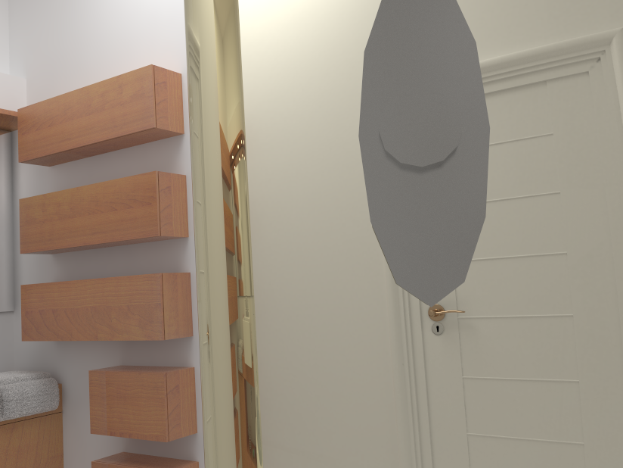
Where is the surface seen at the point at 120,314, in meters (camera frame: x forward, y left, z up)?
(2.56, 0.73, -0.31)

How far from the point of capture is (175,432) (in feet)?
8.01

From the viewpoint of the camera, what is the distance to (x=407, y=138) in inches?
8.1

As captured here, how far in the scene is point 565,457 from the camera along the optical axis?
207mm

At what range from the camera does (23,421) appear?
281 centimetres

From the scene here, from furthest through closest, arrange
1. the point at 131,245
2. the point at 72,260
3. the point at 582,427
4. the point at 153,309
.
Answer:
the point at 72,260
the point at 131,245
the point at 153,309
the point at 582,427

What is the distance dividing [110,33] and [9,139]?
820mm

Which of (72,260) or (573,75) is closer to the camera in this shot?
(573,75)

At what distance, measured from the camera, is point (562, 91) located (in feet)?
0.71

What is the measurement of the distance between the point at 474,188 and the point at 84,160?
296 centimetres

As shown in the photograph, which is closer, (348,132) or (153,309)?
(348,132)

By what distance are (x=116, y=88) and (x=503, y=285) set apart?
2.61 meters

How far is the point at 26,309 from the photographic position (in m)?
2.88

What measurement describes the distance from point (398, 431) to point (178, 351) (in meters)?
2.49

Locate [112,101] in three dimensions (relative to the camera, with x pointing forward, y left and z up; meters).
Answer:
(2.63, 0.79, 0.53)

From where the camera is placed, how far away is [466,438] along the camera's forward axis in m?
0.21

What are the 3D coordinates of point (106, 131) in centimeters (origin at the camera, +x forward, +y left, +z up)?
(264, 82, 41)

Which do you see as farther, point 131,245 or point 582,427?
point 131,245

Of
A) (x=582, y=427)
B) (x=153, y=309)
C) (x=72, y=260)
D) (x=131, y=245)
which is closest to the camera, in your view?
(x=582, y=427)

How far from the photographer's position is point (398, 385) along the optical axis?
0.22 meters

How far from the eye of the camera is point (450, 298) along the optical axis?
0.21 m

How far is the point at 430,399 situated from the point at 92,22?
3.10m

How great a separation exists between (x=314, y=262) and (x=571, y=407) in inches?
3.6
